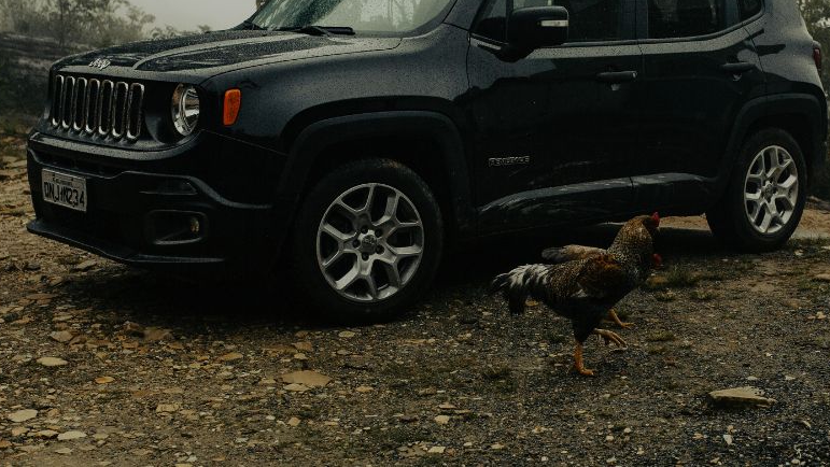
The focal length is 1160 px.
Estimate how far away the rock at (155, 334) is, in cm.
558.6
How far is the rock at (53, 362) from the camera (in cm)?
520.3
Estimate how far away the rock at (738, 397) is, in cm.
463.7
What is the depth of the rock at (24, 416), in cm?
456.6
